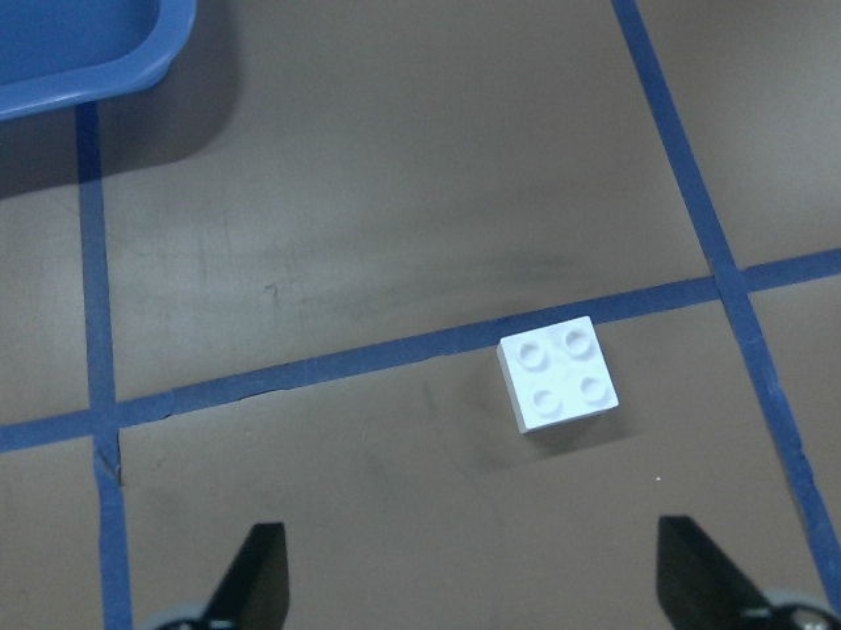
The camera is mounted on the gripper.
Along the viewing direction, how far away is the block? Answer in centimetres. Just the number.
20.5

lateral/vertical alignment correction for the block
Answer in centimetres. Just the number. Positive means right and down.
[3.2, -3.4]

